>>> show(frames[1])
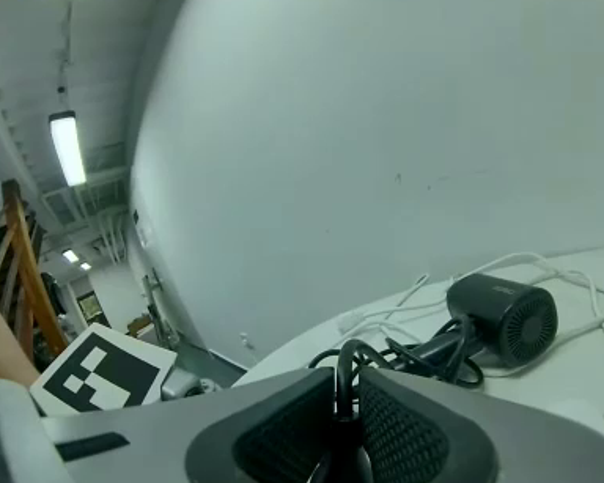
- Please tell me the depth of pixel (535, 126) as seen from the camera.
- 243 millimetres
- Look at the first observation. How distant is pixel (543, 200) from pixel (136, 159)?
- 2701 millimetres
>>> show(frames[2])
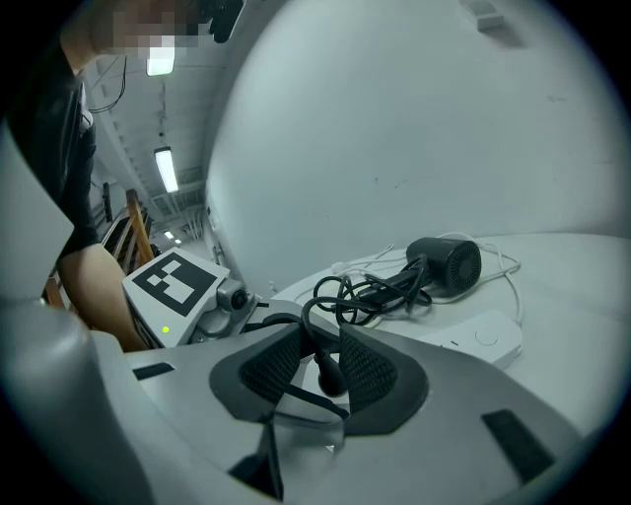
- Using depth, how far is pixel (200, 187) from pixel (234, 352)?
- 3530 millimetres
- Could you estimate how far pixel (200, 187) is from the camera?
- 2398 millimetres
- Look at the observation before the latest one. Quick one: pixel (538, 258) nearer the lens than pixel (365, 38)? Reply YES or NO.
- YES
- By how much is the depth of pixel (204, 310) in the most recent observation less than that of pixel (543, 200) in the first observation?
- 171 millimetres
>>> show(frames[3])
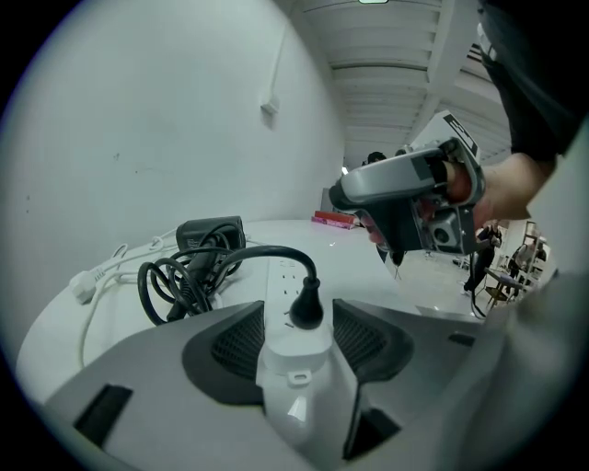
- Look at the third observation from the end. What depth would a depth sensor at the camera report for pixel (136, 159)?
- 2008 millimetres
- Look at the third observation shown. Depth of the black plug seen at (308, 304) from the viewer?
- 90 millimetres
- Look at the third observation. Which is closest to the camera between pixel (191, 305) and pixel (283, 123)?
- Pixel (191, 305)
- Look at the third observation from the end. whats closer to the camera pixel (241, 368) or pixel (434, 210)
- Pixel (434, 210)
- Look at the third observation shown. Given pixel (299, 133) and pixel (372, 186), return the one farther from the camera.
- Pixel (299, 133)
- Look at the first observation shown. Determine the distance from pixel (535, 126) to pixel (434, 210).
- 233 millimetres
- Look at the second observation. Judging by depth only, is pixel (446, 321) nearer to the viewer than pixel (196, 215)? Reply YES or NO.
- YES
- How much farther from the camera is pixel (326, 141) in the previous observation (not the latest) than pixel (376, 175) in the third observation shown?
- 392 millimetres
